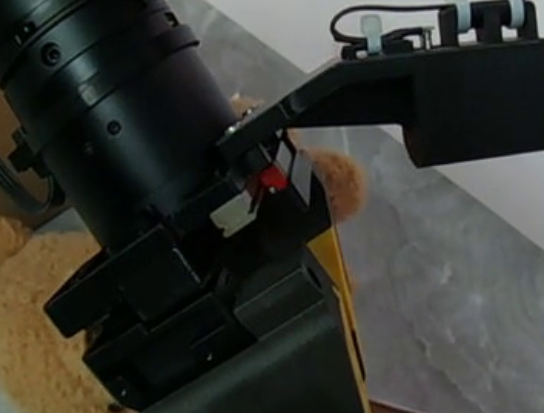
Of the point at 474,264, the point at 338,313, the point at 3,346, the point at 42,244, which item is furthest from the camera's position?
the point at 474,264

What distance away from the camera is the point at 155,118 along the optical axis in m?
0.16

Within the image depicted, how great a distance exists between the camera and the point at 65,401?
0.28m

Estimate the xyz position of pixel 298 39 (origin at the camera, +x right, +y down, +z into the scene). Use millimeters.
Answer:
(25, -166, 638)

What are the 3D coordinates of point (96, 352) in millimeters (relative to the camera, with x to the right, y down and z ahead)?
(-45, 36, 154)

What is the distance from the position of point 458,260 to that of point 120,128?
385 millimetres

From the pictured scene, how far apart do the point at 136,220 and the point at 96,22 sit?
0.164 ft

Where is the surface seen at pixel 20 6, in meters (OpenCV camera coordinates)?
(-0.066, -0.049, 0.151)

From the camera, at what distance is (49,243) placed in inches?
12.34

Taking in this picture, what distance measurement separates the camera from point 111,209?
6.40 inches

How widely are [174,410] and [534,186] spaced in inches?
16.84

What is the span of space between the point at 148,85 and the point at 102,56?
14 millimetres

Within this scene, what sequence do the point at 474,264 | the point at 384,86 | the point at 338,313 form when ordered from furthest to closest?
the point at 474,264 → the point at 384,86 → the point at 338,313

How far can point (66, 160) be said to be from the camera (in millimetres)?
161

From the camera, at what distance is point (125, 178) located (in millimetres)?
158

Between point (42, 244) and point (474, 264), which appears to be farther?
point (474, 264)

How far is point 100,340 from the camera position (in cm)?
15.7

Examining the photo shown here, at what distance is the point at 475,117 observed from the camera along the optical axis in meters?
0.16

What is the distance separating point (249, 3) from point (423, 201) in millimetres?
294

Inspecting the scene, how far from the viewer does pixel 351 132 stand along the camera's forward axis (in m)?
0.59

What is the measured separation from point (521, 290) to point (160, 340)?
0.39 metres

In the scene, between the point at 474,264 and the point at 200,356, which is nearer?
the point at 200,356

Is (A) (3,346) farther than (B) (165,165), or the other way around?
(A) (3,346)
